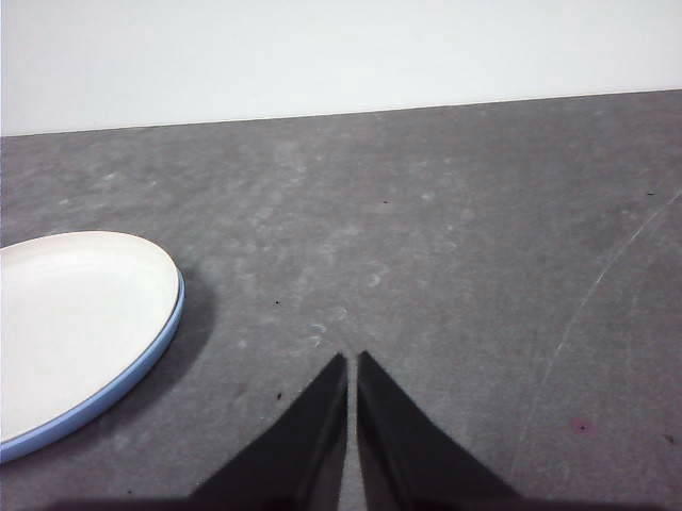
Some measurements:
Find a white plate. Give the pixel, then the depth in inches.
64,319, 14.0 inches

